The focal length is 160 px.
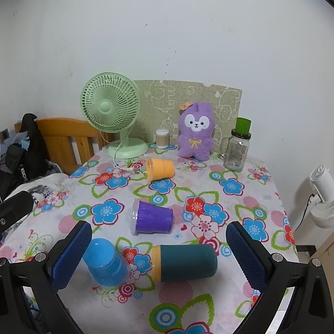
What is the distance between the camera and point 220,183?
1.610 feet

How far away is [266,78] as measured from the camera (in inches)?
18.97

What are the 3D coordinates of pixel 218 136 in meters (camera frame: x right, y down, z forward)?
(0.221, -0.131, 0.655)

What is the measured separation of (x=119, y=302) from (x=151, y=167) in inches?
13.45

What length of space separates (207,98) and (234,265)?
572 mm

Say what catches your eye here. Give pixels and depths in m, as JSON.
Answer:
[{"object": "green desk fan", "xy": [114, 112], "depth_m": 0.480}, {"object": "purple cup", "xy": [153, 216], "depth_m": 0.301}, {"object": "blue cup", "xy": [106, 262], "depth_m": 0.189}, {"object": "purple plush toy", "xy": [195, 130], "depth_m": 0.573}, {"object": "orange cup", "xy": [160, 168], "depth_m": 0.460}, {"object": "floral tablecloth", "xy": [233, 207], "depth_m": 0.403}]

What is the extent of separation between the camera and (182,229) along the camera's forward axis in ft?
1.122

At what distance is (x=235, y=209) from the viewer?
395 mm

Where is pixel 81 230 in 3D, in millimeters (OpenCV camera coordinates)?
(-55, 41, 89)

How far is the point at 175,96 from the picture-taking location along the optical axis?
61.7 centimetres

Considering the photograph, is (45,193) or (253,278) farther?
(45,193)

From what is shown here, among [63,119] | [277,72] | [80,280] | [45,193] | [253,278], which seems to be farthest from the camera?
[63,119]

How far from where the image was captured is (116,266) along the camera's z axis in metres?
0.205

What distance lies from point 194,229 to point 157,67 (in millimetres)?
595

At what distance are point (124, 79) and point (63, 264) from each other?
1.643 feet

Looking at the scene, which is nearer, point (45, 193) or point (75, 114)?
point (45, 193)

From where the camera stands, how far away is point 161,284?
0.230 m

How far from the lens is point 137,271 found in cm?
25.0
